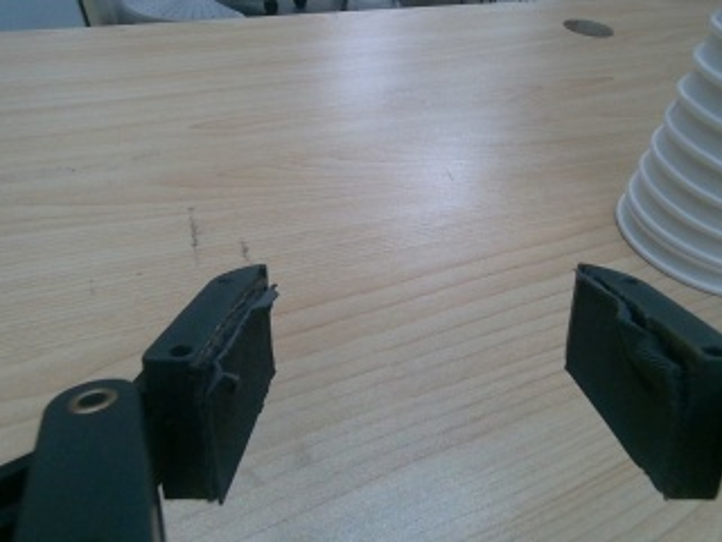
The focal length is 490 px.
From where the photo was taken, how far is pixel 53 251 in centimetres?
21.5

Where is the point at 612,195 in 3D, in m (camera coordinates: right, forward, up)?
(0.141, 0.271, 0.042)

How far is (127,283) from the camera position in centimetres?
20.4

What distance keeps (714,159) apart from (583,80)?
0.225 meters

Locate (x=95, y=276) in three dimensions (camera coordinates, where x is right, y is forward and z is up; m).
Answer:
(-0.111, 0.206, -0.002)

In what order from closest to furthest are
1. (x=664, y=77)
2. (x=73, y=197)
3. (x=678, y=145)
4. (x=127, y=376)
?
(x=127, y=376) → (x=678, y=145) → (x=73, y=197) → (x=664, y=77)

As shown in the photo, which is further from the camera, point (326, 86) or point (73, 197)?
point (326, 86)

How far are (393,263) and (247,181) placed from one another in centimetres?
9.5

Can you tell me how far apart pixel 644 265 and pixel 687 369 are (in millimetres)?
186

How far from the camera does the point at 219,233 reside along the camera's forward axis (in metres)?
0.229

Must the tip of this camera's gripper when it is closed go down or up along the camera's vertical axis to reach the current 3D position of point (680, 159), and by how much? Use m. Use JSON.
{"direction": "up", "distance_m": 0.056}

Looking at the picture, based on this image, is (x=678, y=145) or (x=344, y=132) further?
(x=344, y=132)

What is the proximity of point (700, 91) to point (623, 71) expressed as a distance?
0.242 m

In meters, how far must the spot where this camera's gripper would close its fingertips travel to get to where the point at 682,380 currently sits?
0.057

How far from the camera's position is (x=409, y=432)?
0.536 ft

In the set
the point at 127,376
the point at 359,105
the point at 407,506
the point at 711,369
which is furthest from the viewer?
the point at 359,105

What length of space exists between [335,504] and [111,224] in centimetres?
16.5

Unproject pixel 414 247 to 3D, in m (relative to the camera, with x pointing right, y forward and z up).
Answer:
(0.025, 0.230, 0.011)

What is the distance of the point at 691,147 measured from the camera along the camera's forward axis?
19.7cm

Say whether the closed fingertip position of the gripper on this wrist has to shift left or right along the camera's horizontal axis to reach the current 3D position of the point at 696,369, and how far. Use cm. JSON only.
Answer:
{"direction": "right", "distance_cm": 3.4}

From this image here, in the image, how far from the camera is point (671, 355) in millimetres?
72

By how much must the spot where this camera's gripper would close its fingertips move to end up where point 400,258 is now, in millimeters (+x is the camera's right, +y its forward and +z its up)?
(6, 111, 13)

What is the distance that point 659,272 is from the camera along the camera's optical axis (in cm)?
22.7

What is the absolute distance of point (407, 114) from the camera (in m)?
0.325

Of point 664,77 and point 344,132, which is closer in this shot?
point 344,132

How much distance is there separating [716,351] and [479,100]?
12.19 inches

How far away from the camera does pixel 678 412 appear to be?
0.223 feet
